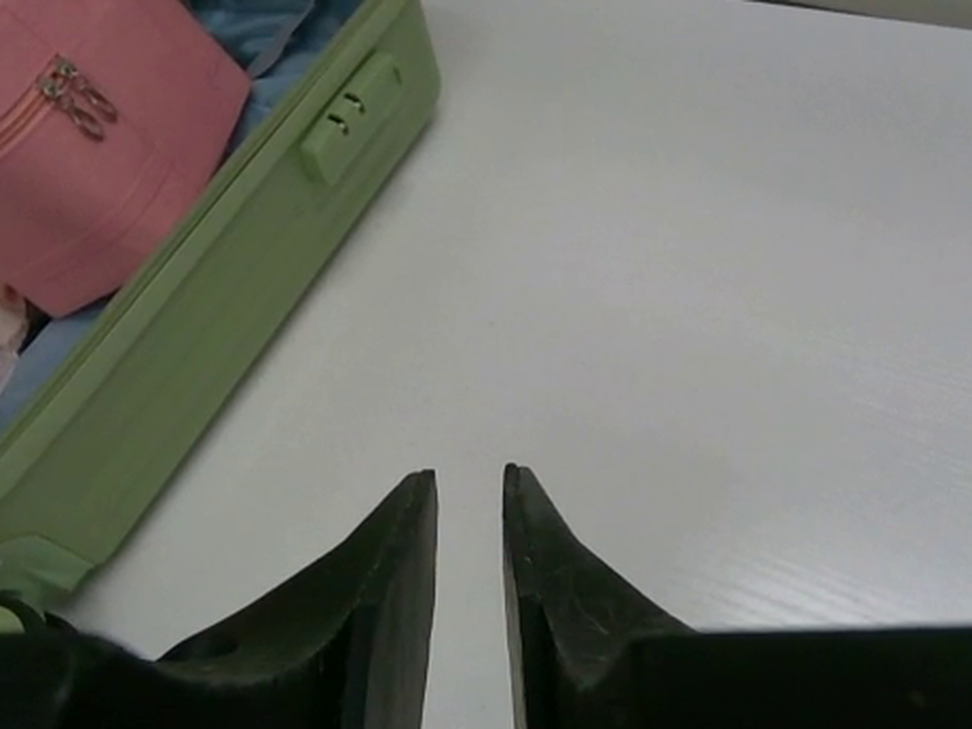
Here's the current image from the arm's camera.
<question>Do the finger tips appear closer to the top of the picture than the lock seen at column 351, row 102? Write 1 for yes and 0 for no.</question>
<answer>0.</answer>
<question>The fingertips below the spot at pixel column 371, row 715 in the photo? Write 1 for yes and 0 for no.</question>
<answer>0.</answer>
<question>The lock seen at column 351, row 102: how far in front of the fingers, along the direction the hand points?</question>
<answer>Around 325 millimeters to go.</answer>
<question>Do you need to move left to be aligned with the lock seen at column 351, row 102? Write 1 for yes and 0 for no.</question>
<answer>1</answer>
